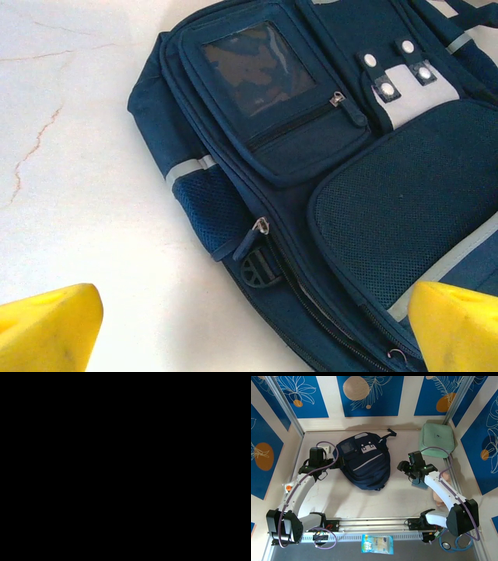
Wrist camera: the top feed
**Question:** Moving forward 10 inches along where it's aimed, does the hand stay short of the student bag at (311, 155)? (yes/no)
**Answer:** No

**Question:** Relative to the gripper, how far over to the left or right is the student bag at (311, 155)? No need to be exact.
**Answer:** Right by 2 inches

